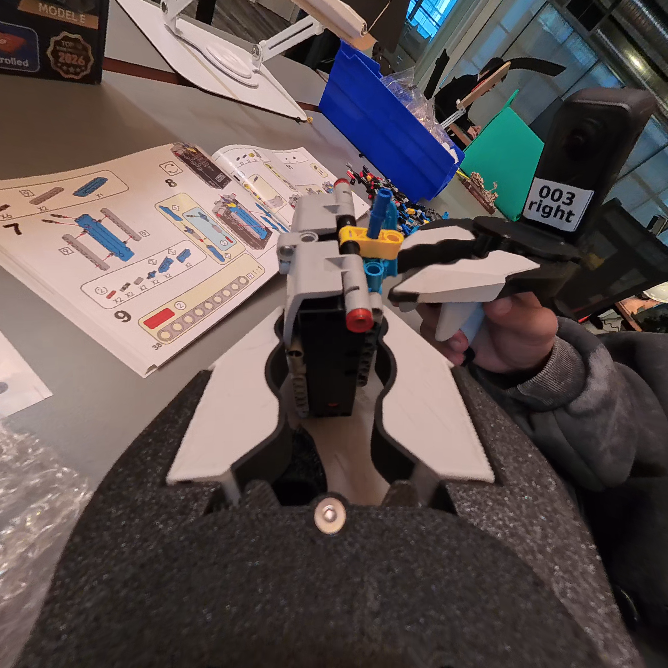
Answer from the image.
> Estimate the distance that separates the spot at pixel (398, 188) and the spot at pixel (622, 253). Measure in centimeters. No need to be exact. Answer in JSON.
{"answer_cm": 125}
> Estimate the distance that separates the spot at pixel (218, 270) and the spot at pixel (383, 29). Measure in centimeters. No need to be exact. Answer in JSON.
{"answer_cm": 50}
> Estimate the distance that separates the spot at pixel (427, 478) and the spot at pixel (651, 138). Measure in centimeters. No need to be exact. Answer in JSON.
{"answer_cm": 754}
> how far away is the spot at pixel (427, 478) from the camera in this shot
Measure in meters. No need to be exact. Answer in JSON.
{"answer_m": 0.06}
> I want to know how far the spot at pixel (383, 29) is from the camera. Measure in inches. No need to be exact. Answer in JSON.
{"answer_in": 17}
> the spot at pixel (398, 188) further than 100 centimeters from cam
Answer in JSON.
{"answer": false}
